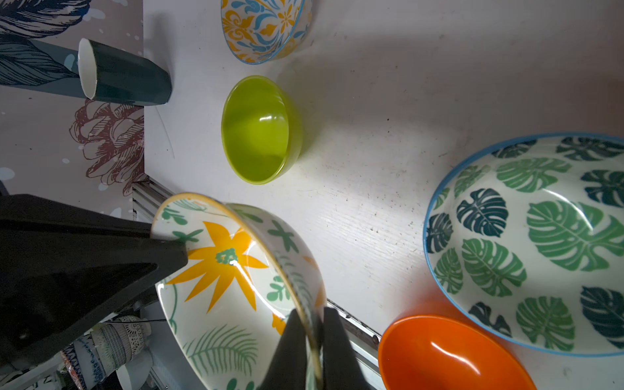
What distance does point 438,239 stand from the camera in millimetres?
161

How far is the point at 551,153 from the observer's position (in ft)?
0.42

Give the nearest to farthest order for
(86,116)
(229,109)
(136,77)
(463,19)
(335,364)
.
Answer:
(335,364)
(463,19)
(229,109)
(136,77)
(86,116)

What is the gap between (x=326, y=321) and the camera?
0.273ft

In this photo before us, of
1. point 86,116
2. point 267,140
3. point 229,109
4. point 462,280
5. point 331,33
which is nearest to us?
point 462,280

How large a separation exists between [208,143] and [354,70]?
272mm

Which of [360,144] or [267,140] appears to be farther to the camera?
[267,140]

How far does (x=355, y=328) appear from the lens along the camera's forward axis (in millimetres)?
284

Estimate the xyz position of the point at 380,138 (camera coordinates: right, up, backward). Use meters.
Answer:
(0.072, 0.055, -0.233)

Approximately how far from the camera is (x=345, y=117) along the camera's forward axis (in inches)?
9.82

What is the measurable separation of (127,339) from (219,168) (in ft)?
2.06

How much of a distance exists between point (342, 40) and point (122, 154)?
584mm

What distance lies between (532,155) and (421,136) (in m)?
0.09

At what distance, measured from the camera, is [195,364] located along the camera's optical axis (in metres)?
0.13

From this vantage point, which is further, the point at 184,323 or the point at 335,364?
the point at 184,323

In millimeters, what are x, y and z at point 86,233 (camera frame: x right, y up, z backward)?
(-100, -16, -98)

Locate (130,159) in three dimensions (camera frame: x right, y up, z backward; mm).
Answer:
(-456, 82, -558)

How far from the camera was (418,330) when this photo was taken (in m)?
0.20

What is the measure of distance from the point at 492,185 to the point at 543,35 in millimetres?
108

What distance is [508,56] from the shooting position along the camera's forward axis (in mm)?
173

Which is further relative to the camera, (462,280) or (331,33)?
(331,33)

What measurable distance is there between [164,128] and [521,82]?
0.55m

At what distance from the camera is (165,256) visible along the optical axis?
0.395 ft
